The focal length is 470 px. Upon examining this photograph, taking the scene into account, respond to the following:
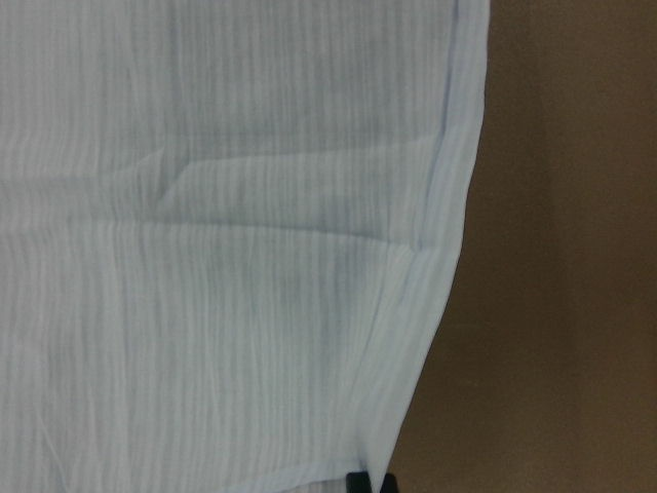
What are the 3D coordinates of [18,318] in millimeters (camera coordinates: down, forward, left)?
(33, 208, 137)

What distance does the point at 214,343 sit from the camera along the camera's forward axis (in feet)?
0.666

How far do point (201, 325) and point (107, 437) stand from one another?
0.066 m

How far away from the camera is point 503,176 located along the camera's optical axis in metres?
0.192

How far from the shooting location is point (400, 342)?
192 mm

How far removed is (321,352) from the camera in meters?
0.199

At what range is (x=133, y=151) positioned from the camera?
0.202m

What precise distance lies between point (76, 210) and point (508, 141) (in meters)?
0.183

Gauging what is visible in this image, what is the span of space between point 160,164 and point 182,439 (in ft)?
0.388

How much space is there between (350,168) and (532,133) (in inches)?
2.92

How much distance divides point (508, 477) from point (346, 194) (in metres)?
0.135

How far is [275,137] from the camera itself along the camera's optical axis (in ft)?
0.652

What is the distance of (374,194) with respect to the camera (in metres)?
0.196

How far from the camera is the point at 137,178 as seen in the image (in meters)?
0.201

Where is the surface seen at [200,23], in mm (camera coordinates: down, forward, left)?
(-93, 199, 54)

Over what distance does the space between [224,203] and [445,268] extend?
9.5cm

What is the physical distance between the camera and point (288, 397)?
200 millimetres

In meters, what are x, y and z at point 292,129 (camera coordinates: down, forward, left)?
(-0.048, 0.198, 0.016)
